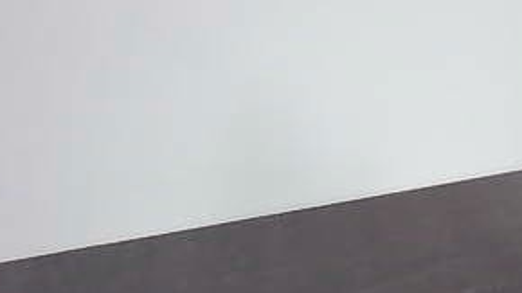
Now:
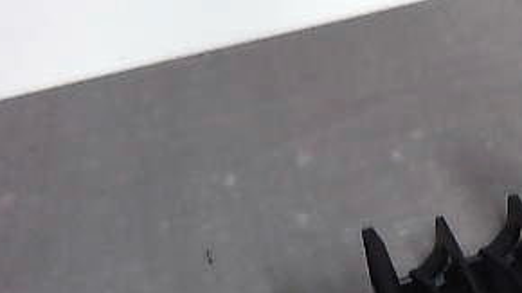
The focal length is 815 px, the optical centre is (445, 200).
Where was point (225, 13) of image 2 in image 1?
[306, 180]
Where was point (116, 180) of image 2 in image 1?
out of view
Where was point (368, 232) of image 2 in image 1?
out of view
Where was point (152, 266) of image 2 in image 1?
out of view
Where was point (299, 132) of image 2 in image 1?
[364, 284]
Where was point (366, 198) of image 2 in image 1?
out of view
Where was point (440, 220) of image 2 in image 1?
out of view
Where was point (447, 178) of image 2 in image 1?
out of view
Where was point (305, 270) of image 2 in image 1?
out of view
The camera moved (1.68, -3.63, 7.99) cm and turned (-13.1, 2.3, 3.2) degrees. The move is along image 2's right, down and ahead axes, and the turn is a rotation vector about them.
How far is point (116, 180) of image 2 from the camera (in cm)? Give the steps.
In image 1: out of view, so can't triangulate
Depth by eye ≈ 70.3 cm
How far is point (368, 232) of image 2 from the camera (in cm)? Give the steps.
In image 1: out of view, so can't triangulate
Depth by eye ≈ 54.5 cm
